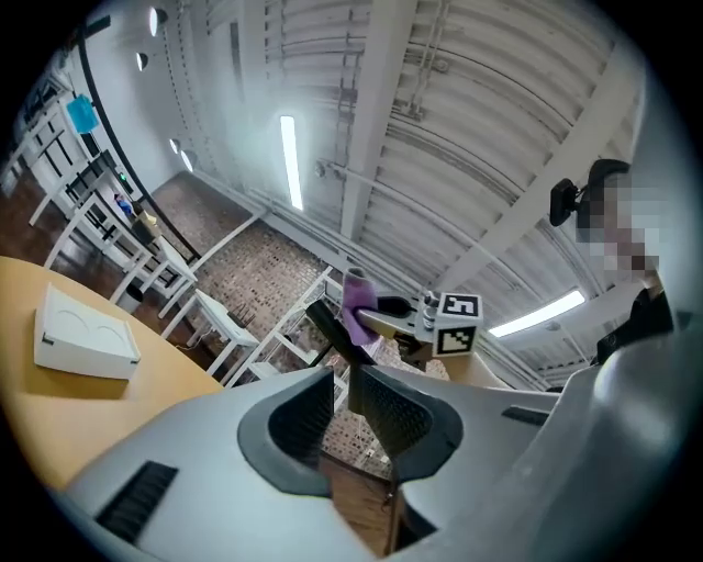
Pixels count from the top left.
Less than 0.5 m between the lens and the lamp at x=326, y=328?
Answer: yep
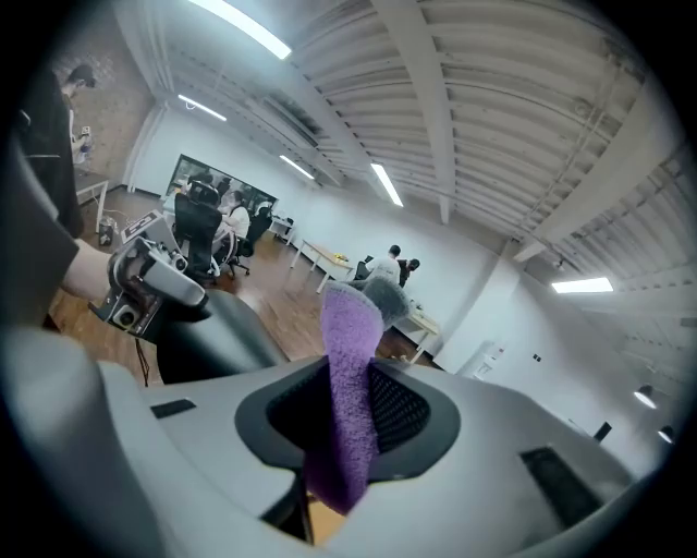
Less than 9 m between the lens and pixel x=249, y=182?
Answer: yep
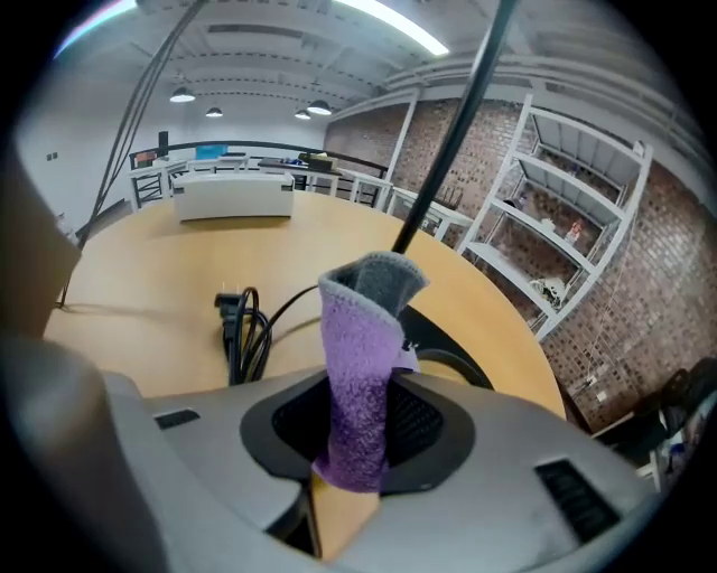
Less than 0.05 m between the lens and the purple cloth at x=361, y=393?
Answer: nope
